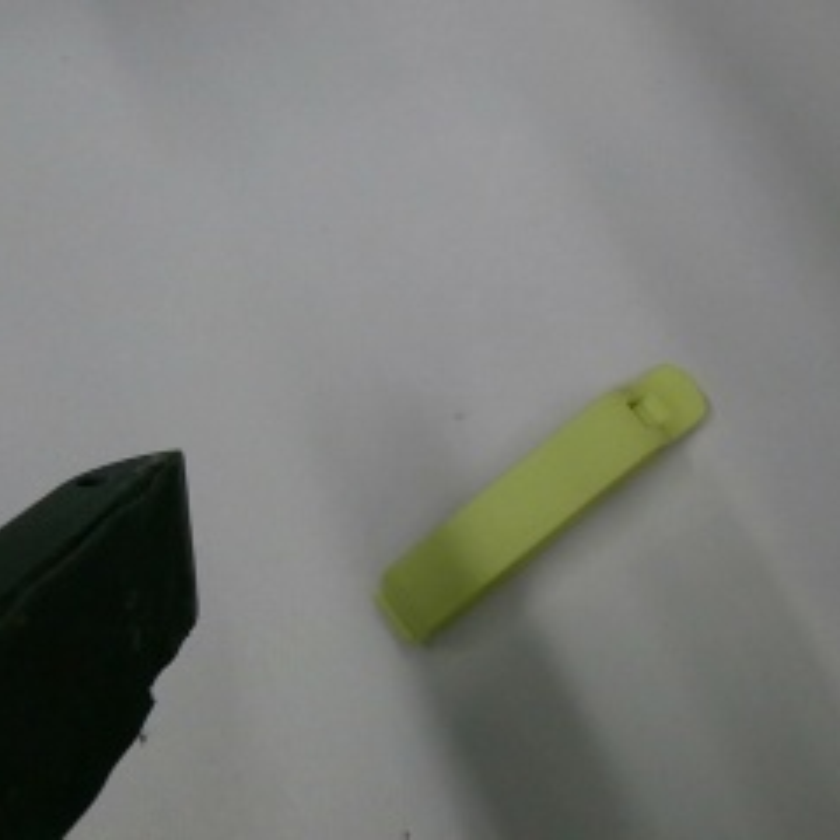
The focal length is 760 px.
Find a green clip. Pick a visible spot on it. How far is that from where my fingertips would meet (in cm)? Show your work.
Where the fingertips would meet: at (545, 464), depth ~ 11.2 cm
Green clip: at (649, 411), depth ~ 13.8 cm
Ahead = object depth - fingertip depth = 13.8 - 11.2 = 2.6 cm
Right of the fingertips ~ 2.1 cm
Down from the fingertips ~ -0.8 cm
Straight-line distance = sqrt(ahead**2 + right**2 + down**2) = sqrt(2.6**2 + 2.1**2 + (-0.8)**2) = 3.4 cm
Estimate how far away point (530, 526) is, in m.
0.131
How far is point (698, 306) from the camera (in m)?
0.148
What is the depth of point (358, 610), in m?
0.141
